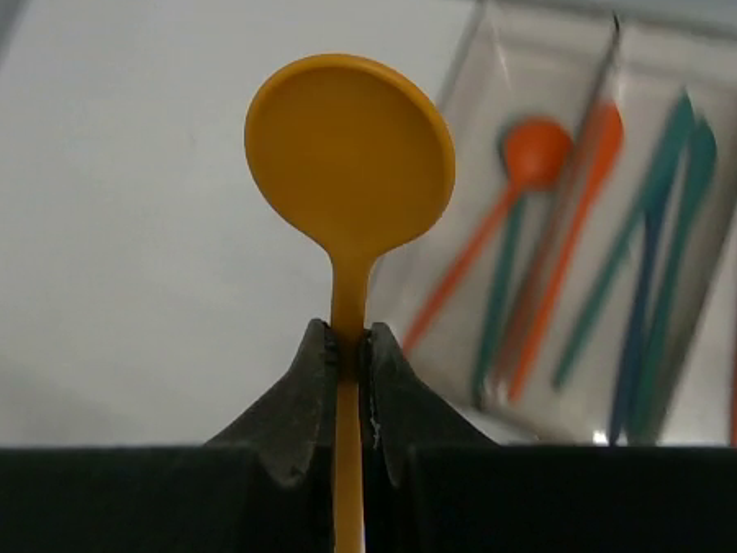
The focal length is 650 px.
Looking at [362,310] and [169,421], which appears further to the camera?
[169,421]

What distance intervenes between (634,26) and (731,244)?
0.476ft

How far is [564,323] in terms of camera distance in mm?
370

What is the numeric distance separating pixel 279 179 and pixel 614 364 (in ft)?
0.95

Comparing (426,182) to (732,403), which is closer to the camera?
(426,182)

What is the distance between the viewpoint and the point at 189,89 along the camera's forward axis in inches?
18.92

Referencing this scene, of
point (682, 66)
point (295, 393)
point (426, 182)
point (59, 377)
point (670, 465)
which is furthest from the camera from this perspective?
point (59, 377)

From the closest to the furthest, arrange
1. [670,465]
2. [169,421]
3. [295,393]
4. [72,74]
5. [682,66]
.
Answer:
[670,465], [295,393], [682,66], [169,421], [72,74]

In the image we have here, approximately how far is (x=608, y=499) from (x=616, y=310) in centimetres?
35.3

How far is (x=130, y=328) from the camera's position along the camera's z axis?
0.46 m

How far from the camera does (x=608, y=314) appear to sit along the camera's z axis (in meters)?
0.36

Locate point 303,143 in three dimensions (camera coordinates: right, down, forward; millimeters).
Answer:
(-12, -25, 119)

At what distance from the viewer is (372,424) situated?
90 mm

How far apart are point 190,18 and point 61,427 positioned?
32.2cm

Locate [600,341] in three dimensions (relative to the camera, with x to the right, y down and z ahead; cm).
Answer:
(12.9, 3.6, 36.3)

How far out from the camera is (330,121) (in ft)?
0.39

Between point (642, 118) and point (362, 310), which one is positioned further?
point (642, 118)

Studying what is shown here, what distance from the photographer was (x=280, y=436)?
3.31 inches

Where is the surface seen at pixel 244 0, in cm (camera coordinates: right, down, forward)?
(-9.6, -21.3, 48.2)

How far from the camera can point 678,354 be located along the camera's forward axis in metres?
0.35

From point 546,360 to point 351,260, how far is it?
266 millimetres

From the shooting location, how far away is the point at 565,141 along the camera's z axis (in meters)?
0.38

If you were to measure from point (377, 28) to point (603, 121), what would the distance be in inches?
6.68
